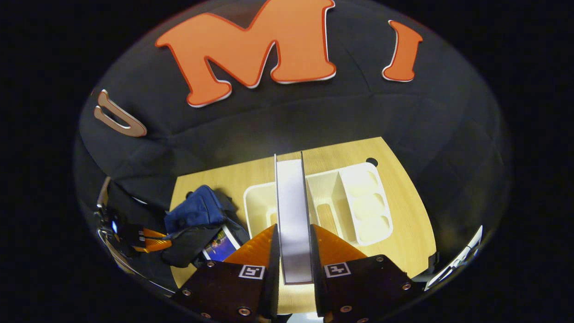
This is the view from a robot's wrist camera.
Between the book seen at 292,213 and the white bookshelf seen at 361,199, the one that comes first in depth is the book.
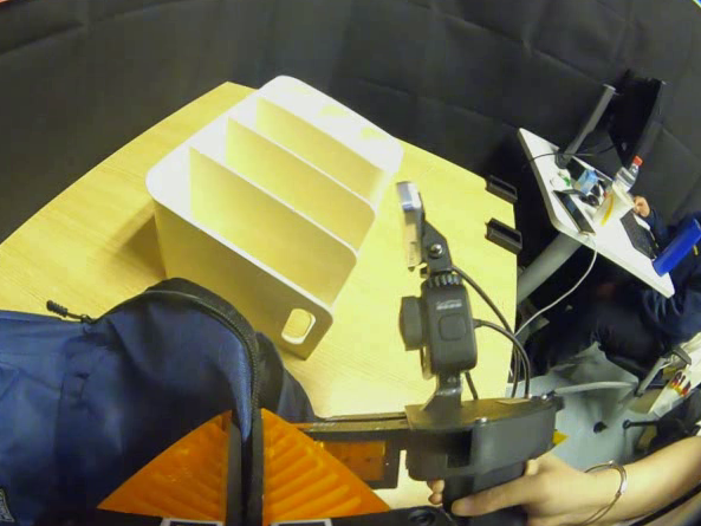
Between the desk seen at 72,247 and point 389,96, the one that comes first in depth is the desk seen at 72,247.
